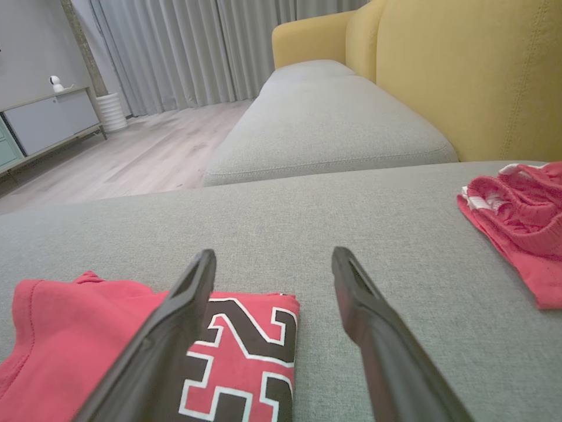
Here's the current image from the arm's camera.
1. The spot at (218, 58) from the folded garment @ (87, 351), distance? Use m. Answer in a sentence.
The distance separating the spot at (218, 58) and the folded garment @ (87, 351) is roughly 3.874m.
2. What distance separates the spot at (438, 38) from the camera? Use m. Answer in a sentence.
The range from the camera to the spot at (438, 38) is 0.723m.
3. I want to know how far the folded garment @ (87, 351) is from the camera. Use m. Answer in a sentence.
The folded garment @ (87, 351) has a depth from the camera of 0.168m.
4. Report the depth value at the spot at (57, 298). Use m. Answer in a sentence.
The camera is separated from the spot at (57, 298) by 0.196m.
